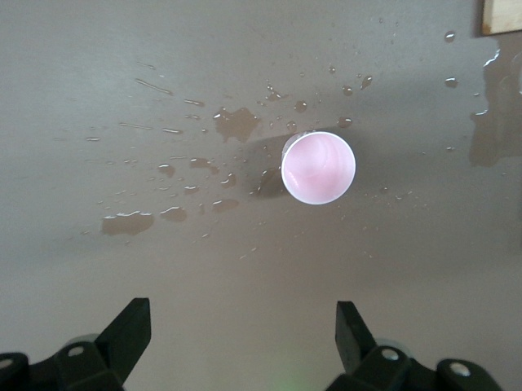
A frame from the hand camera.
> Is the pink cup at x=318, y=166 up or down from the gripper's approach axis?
up
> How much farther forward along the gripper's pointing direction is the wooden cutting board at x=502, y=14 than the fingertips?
21.0 centimeters
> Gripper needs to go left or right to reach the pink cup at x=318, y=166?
right
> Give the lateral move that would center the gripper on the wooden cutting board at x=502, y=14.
right by 27.6 centimeters
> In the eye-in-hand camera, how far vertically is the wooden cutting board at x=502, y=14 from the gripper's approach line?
up by 25.1 centimeters
